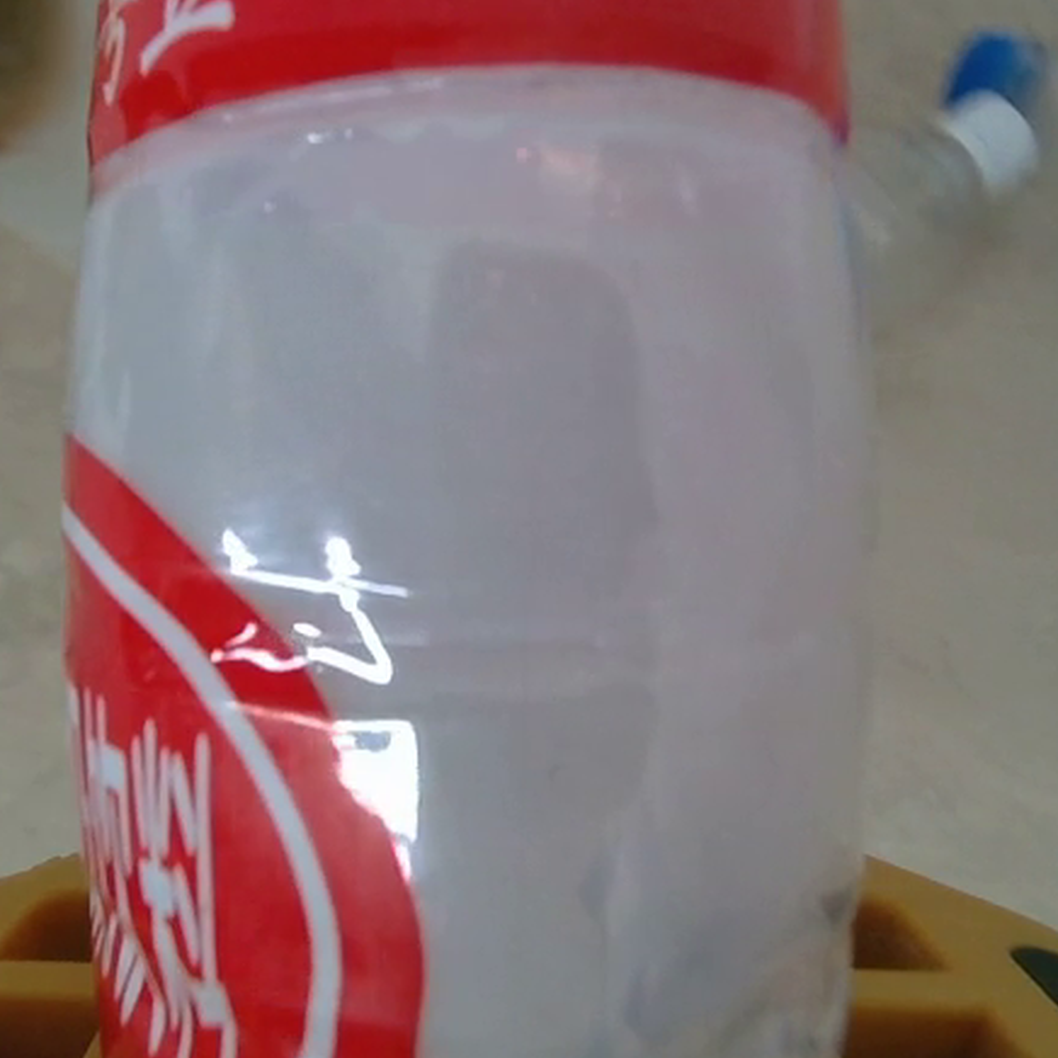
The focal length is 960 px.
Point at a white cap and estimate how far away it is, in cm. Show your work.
Pixel: (998, 139)
Endpoints: (964, 98), (1026, 181)
Apparent size = sqrt((1026 - 964)**2 + (181 - 98)**2) = 104 px
Real size ~ 3.5 cm
Distance = focal length * real size / apparent size = 960 * 3.5 / 104 = 32.3 cm
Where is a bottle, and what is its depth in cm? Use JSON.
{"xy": [464, 486], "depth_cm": 5.7}
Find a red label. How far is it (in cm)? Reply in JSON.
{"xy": [256, 928], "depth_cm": 5.2}
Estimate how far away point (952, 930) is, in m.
0.064
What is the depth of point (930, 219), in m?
0.337
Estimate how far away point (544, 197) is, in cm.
6.0
